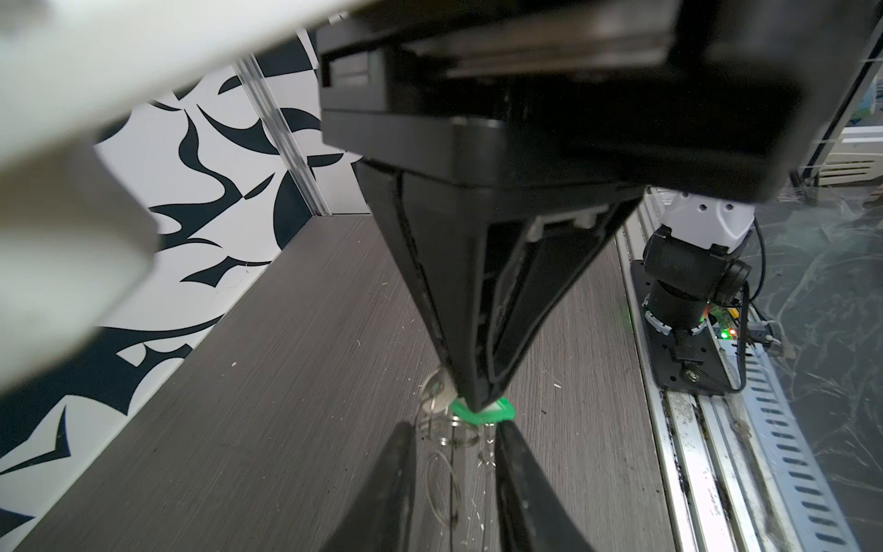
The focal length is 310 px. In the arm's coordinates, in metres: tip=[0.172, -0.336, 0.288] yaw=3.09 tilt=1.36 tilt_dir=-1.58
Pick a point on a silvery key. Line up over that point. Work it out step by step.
Silvery key: pixel (438, 389)
Where the gripper would land: (450, 441)
Offset right in the picture ≈ -0.003 m
Offset up in the picture ≈ 0.013 m
Picture right, in the arm's axes = (cos(yaw), sin(yaw)) = (cos(3.09), sin(3.09)) = (-0.999, 0.052)
Picture up, in the arm's axes = (-sin(yaw), cos(yaw)) = (-0.052, -0.999)
Move = offset right × picture right + offset up × picture up = -0.003 × (-0.999, 0.052) + 0.013 × (-0.052, -0.999) = (0.002, -0.013) m
Goal = tip + move = (0.172, -0.336) + (0.002, -0.013) = (0.174, -0.349) m
Distance to move = √(0.002² + (-0.013)²) = 0.013 m
Lined up before the move (within 0.02 m)? 0.013 < 0.02, so yes
